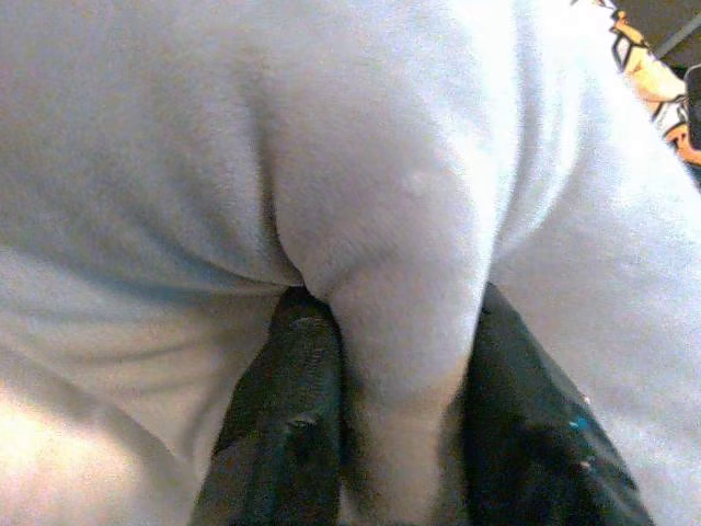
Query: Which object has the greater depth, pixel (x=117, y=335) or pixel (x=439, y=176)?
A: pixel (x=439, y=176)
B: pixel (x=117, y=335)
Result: B
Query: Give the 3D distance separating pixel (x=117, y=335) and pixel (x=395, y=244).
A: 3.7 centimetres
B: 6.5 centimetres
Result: B
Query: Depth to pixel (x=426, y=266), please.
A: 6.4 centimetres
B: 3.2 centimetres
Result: A
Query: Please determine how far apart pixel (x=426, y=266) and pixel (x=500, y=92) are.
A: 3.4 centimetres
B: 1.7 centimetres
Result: A
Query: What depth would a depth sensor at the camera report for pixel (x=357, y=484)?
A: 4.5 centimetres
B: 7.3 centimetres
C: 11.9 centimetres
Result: B
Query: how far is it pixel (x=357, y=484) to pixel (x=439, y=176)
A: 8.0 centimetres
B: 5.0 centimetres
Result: B
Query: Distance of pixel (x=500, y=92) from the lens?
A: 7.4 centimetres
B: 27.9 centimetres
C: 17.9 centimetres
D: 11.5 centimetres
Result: A
